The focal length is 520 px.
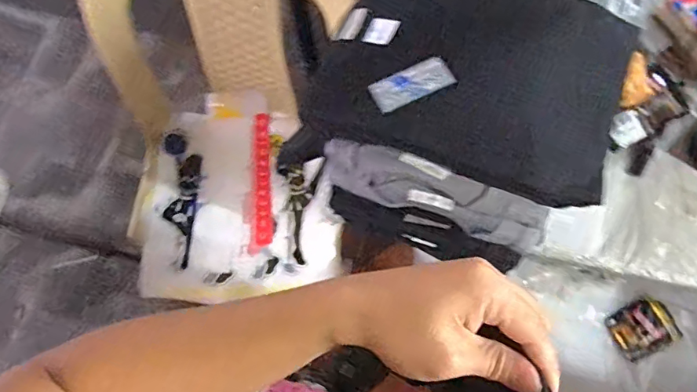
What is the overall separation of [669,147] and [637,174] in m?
0.077

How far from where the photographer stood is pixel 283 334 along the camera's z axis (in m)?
0.311

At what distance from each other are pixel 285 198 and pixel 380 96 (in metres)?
0.558

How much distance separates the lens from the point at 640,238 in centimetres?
61.4

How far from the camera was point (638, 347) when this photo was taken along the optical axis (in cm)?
89.6

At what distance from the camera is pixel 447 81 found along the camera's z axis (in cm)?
46.8

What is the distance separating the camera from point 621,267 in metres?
0.608

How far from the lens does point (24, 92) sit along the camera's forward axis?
1773 mm

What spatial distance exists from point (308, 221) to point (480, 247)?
447mm

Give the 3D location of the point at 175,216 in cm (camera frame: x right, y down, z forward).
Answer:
(-33.0, 4.0, 98.6)

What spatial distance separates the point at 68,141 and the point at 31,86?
467 millimetres

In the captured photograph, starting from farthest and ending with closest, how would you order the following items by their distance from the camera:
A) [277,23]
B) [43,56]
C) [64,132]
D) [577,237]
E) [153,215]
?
[43,56] → [64,132] → [153,215] → [277,23] → [577,237]

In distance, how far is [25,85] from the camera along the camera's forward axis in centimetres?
176.7

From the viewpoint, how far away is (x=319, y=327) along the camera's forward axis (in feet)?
1.018

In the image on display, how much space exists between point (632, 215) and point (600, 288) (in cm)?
30.9

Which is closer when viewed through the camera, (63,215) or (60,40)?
(63,215)

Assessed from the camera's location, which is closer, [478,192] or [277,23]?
[478,192]

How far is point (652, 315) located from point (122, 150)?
145.0 centimetres

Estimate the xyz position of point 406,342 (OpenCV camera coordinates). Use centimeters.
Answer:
(3.3, 8.3, 29.1)

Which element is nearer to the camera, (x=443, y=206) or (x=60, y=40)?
(x=443, y=206)

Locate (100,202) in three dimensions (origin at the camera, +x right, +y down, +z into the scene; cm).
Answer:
(-76.3, 2.1, 159.1)

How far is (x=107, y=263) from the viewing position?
5.069 ft

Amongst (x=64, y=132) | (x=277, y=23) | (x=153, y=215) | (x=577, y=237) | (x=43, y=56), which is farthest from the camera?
(x=43, y=56)
